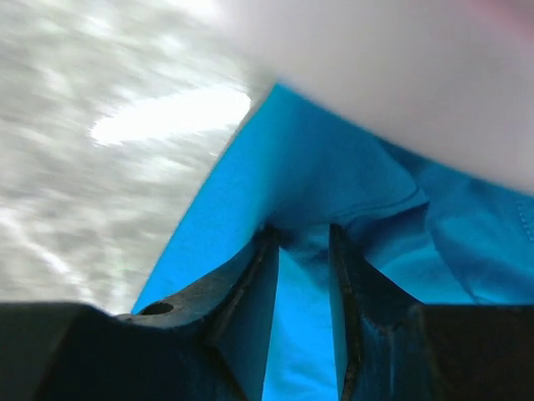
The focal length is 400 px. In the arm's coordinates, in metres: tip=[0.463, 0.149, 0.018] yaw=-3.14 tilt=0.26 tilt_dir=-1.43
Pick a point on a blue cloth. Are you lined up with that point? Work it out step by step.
Blue cloth: pixel (456, 238)
Where the gripper would land: (302, 234)
Error right in the image: about 0.056 m
Error up in the image: about 0.002 m
Image right, in the arm's axes = (cos(yaw), sin(yaw)) = (cos(-3.14), sin(-3.14)) = (-1.000, -0.002)
Image up, in the arm's axes = (-sin(yaw), cos(yaw)) = (0.002, -1.000)
Move = error right * image right + error up * image up = 0.056 * (-1.000, -0.002) + 0.002 * (0.002, -1.000) = (-0.056, -0.002) m
Goal = tip + move = (0.463, 0.149) + (-0.056, -0.002) = (0.407, 0.147) m
Length of the move = sqrt((-0.056)^2 + (-0.002)^2) = 0.056 m
Lined up (within 0.02 m)? 0.056 >= 0.02, so no
